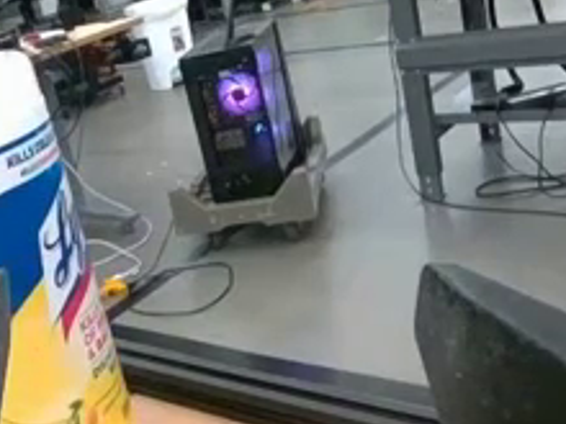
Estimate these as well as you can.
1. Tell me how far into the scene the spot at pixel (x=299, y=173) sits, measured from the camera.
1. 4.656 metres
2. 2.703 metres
2
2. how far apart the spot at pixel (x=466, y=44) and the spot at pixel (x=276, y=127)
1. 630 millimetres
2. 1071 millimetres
1
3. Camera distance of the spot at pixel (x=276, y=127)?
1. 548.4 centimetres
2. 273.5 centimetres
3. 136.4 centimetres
2
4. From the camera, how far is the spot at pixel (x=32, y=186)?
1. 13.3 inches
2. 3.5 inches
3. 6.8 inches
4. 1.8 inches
1
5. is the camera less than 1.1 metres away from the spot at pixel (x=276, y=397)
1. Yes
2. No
1
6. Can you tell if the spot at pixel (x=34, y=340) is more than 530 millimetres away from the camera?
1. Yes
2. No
2
